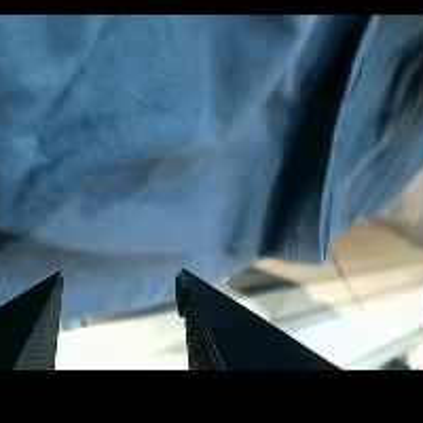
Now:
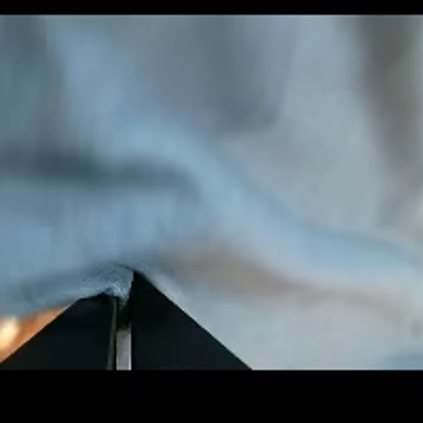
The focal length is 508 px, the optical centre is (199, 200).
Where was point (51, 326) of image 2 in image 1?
on the gripper
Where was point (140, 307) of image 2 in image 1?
on the gripper
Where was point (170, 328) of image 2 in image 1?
on the gripper
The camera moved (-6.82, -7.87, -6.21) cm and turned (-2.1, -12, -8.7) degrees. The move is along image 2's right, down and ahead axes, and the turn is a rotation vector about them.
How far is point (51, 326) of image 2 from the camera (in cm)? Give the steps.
Same point in image 1: it moves with the camera, so can't triangulate
Depth ≈ 11.5 cm
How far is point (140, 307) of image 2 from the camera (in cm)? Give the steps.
Same point in image 1: it moves with the camera, so can't triangulate
Depth ≈ 13.0 cm
